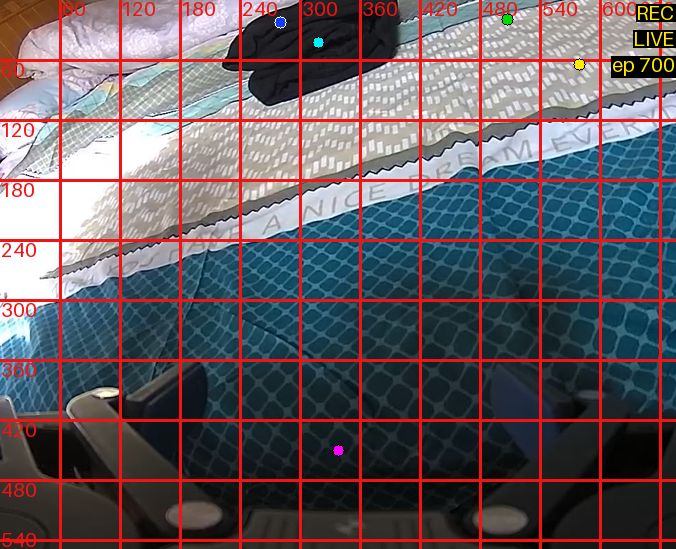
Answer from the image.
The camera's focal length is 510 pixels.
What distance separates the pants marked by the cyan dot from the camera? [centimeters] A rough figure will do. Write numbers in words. Fifty-four centimetres
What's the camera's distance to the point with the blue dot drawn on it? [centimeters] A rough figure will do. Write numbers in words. Fifty-seven centimetres
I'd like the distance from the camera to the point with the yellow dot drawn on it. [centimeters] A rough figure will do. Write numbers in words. Thirty-nine centimetres
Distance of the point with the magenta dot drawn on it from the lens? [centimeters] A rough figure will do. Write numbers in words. Twenty-two centimetres
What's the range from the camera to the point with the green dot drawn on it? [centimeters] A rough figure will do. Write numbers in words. Fifty-two centimetres
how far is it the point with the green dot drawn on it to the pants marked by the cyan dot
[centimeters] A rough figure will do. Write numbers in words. Twenty-two centimetres
